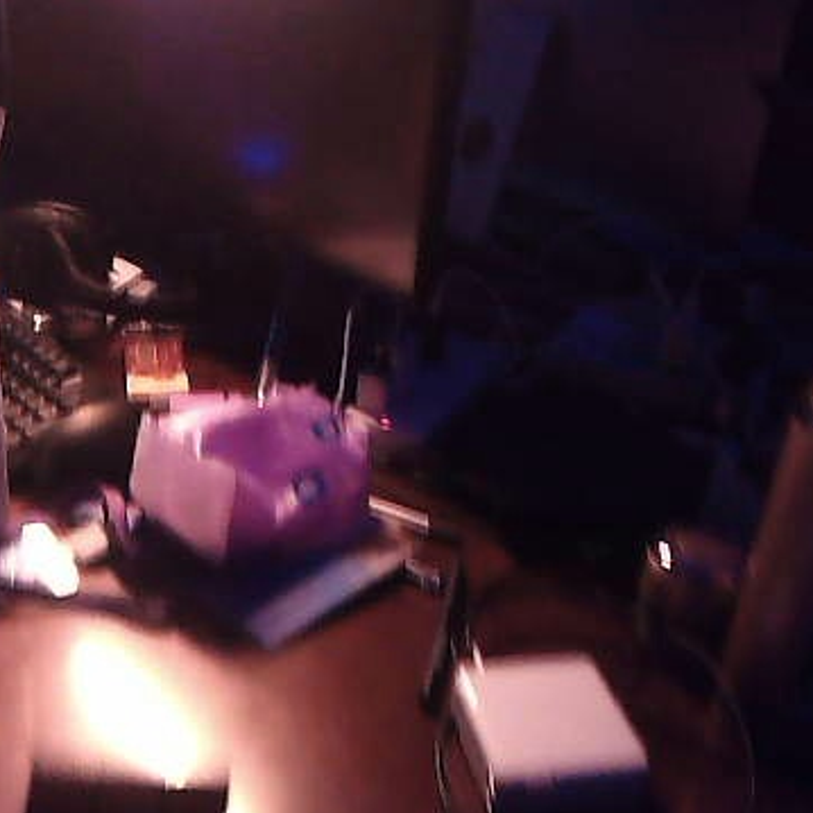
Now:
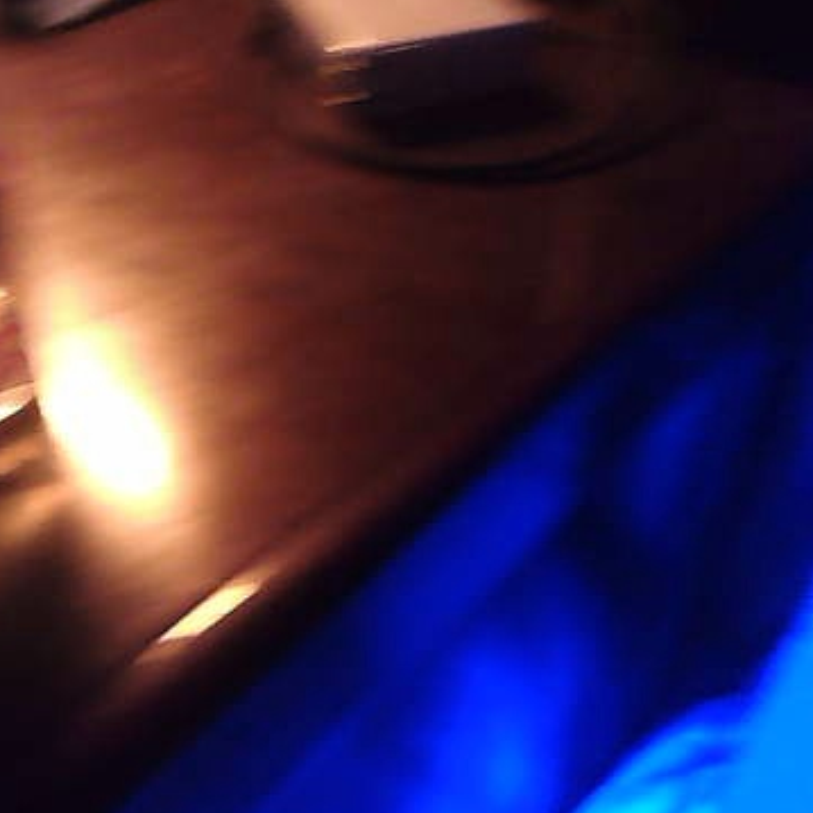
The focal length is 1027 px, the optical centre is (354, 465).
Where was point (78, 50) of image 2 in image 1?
[287, 677]
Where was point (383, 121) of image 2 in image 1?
out of view
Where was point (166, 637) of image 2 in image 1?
out of view
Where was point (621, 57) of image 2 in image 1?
[727, 775]
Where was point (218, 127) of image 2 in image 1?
[390, 805]
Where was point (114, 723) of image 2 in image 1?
out of view
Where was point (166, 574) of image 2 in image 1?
out of view
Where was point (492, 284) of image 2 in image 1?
out of view
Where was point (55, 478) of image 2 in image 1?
out of view
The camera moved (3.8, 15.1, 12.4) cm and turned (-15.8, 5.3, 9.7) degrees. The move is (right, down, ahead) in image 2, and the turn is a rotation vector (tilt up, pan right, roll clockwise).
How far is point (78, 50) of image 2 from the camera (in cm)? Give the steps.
Match in image 1: (287, 677)
Lens distortion: small
Corrected for the turn = (287, 677) rotated by (15.8, -5.3, -9.7) degrees = (205, 409)
Disparity in y = 409 - 50 = 359 px
Pixels from centre = 409 - 465 = -56 px
Depth = (focal length * move down - pixels from centre * move ahead) / disparity = (1027 * 15.1 - (-56) * 12.4) / 359 = (15507.7 - (-694.4)) / 359 = 16202.1 / 359 = 45.1 cm
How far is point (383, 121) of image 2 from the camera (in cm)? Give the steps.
Match in image 1: out of view, so can't triangulate
Depth ≈ 39.7 cm
